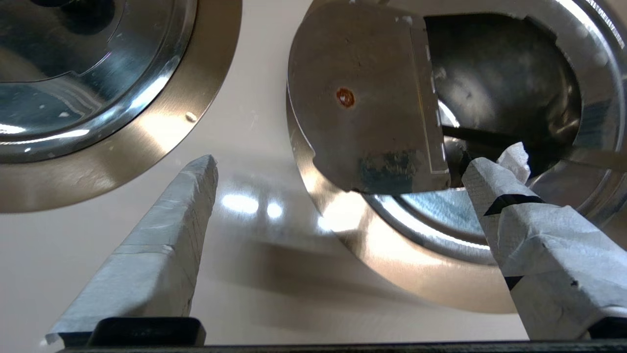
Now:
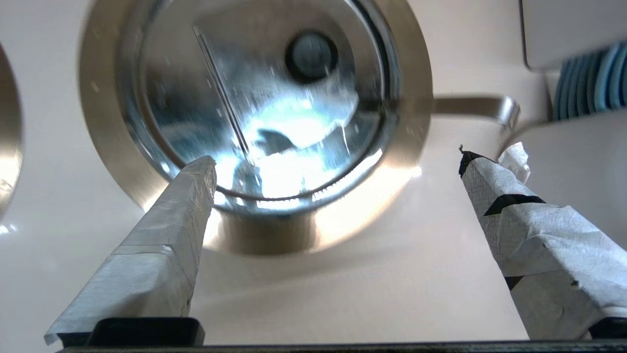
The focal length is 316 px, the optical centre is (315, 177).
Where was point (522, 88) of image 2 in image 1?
out of view
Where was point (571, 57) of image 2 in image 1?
out of view
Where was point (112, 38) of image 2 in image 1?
out of view
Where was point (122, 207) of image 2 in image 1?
[273, 135]
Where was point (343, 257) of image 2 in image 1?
[496, 285]
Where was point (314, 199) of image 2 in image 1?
hidden
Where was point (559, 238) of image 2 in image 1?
on the gripper
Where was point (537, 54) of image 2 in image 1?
out of view
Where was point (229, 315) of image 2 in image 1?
[343, 299]
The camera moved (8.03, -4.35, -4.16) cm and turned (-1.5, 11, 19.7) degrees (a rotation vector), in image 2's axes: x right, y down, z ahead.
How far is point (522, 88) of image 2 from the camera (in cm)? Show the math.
Same point in image 1: out of view, so can't triangulate
Estimated depth ≈ 33.4 cm
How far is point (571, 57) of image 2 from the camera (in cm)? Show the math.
Same point in image 1: out of view, so can't triangulate
Estimated depth ≈ 30.6 cm
